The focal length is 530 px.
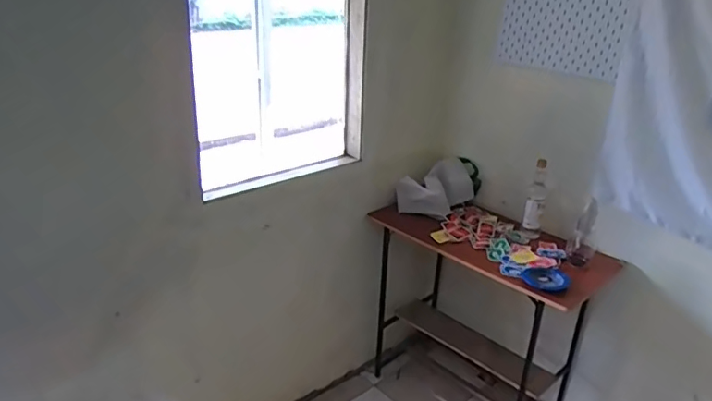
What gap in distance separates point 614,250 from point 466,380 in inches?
31.03

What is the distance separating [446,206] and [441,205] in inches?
0.65

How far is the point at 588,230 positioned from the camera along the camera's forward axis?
1712 mm

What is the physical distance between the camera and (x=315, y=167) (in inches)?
67.75

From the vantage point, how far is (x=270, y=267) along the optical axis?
1684mm

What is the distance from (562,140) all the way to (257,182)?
980mm

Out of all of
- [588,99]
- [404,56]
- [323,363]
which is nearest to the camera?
[588,99]

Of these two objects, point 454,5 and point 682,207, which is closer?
point 682,207

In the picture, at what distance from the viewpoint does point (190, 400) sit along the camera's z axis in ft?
5.435

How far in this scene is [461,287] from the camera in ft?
7.183

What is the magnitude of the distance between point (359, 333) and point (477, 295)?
19.95 inches

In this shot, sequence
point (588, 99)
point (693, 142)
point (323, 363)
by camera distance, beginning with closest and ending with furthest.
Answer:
point (693, 142) → point (588, 99) → point (323, 363)

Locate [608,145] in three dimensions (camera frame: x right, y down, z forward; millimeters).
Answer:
(775, -169, 1625)

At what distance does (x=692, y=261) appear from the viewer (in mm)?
1525

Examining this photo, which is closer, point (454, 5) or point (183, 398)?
point (183, 398)

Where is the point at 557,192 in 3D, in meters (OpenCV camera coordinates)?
(0.665, -0.026, 1.751)

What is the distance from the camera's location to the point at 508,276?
1.580 m

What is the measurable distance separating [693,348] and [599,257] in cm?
38.1

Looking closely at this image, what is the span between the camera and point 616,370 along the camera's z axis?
1812 mm

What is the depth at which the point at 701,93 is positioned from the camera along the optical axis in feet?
4.701

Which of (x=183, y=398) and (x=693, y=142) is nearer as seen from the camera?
(x=693, y=142)

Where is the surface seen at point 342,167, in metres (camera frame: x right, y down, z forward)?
(-0.045, -0.110, 1.781)

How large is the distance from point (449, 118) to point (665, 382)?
1136mm
